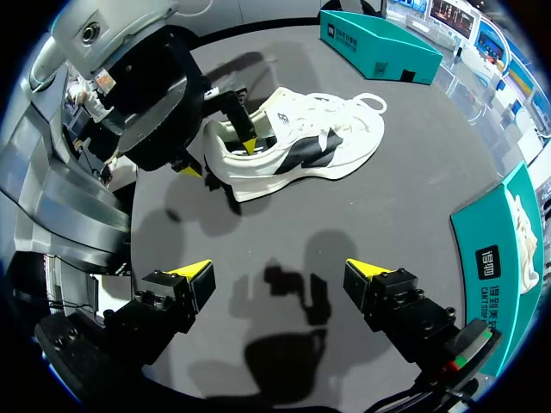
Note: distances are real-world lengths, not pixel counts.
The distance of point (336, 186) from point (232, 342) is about 28.9 cm.
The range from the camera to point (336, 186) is 27.3 cm.
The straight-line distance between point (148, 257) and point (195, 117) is 29.2 cm.
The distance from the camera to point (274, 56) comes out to 46.3 cm.
